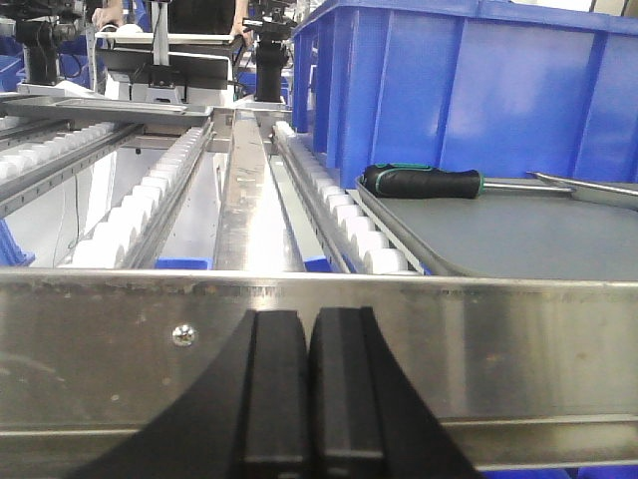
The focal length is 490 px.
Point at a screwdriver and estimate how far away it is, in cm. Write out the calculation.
Location: (386, 180)
Edge pixels: (467, 171), (467, 198)
Size in the image = 198 − 171 = 27 px
True size ≈ 2.4 cm
Distance from the camera = focal length × true size / size in the image = 490 × 2.4 / 27 = 43.6 cm
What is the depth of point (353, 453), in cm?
6.7
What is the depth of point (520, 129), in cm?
45.8
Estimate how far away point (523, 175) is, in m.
0.474
